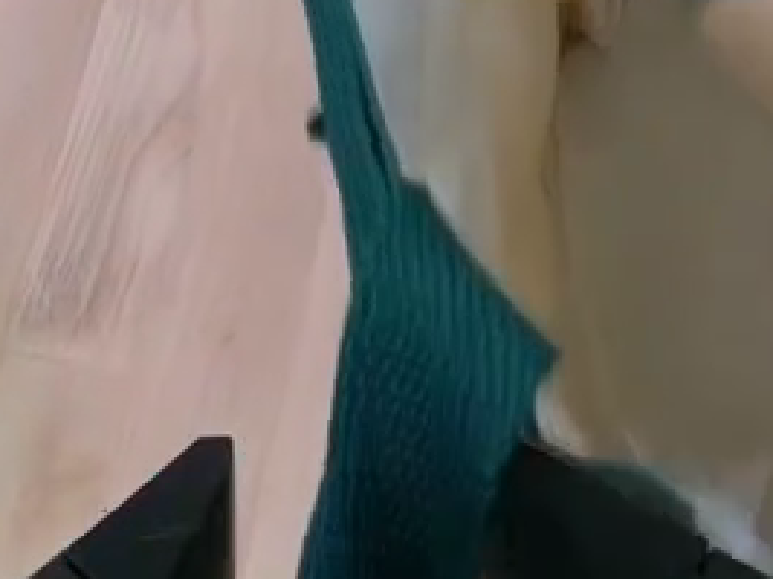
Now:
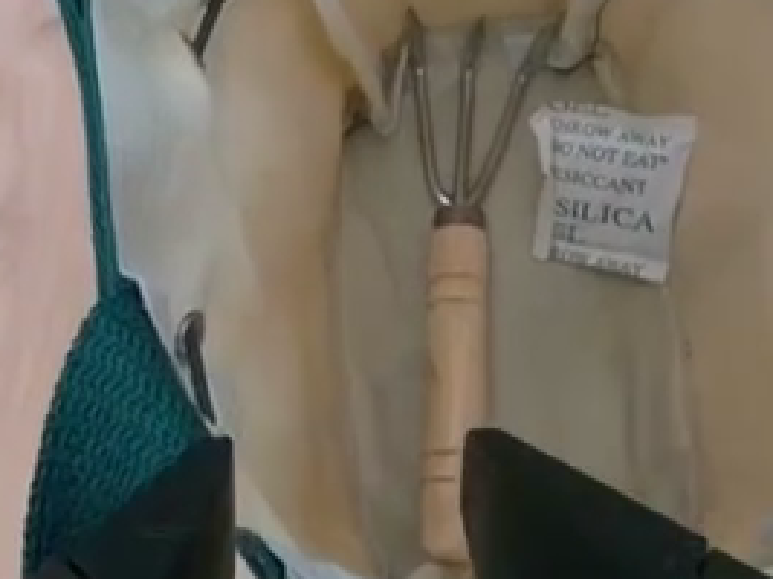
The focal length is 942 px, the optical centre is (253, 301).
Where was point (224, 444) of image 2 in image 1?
on the gripper
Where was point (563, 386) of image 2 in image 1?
out of view
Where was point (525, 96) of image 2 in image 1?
out of view
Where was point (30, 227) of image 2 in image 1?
[204, 116]
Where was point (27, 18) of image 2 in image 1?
out of view
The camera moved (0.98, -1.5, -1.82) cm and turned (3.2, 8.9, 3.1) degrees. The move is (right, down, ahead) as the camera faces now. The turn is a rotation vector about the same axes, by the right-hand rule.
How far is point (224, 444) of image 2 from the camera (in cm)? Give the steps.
Match in image 1: it moves with the camera, so can't triangulate
Depth by eye ~ 10.2 cm
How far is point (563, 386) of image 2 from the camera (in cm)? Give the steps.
Match in image 1: out of view, so can't triangulate
Depth by eye ~ 25.8 cm
